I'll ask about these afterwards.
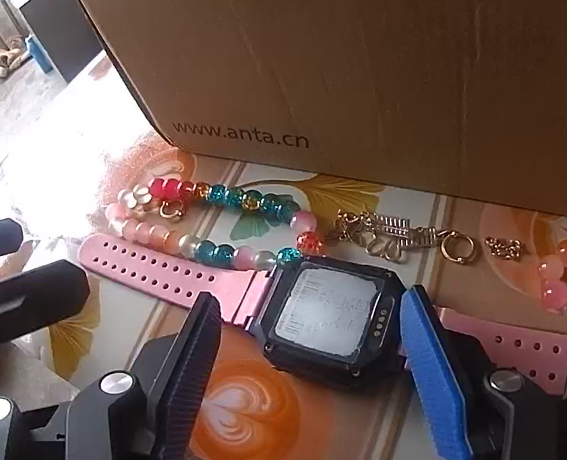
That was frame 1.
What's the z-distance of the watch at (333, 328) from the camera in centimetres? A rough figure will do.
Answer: 12 centimetres.
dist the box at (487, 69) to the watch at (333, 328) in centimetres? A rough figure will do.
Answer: 9 centimetres.
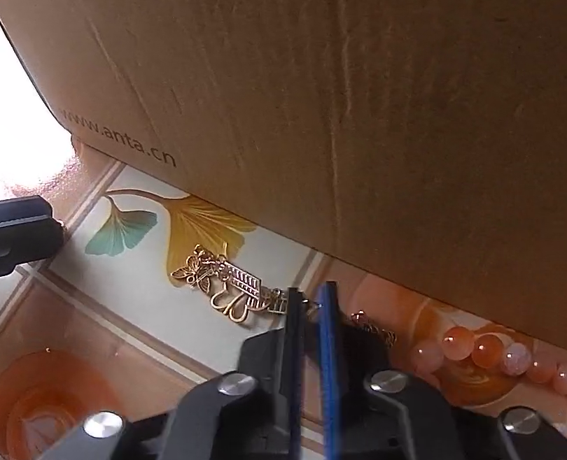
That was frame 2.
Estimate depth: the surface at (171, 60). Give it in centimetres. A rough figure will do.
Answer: 10 centimetres.
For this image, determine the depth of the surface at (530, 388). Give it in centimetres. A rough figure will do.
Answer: 11 centimetres.
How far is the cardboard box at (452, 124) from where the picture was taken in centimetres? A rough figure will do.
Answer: 7 centimetres.
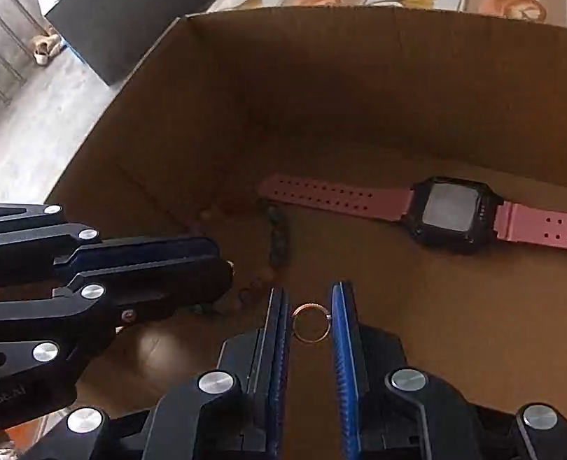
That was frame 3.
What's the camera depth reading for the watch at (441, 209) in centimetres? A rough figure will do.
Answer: 23 centimetres.
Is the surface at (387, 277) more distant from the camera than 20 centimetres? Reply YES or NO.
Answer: YES.
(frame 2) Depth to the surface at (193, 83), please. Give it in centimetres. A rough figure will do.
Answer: 10 centimetres.
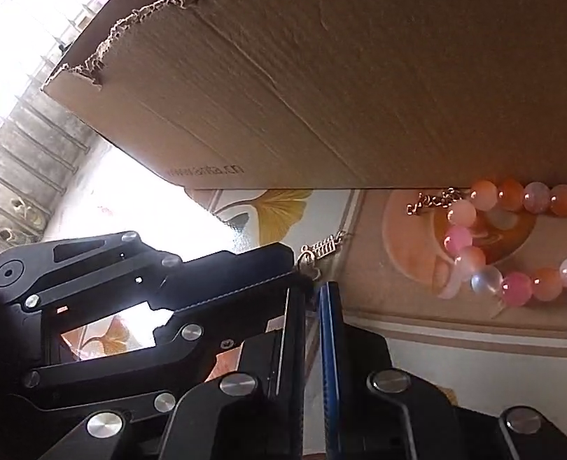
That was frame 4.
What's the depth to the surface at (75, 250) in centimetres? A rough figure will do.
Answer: 18 centimetres.
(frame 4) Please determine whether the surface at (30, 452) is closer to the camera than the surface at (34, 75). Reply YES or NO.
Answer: YES.
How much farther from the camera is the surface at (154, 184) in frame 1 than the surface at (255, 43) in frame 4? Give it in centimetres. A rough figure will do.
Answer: 10 centimetres.
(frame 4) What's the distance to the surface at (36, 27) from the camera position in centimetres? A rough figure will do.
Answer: 217 centimetres.
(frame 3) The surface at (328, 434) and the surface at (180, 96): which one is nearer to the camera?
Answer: The surface at (328, 434).
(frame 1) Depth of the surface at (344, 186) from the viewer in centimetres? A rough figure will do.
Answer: 19 centimetres.
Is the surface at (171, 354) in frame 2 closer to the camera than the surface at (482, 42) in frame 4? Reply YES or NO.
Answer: NO.
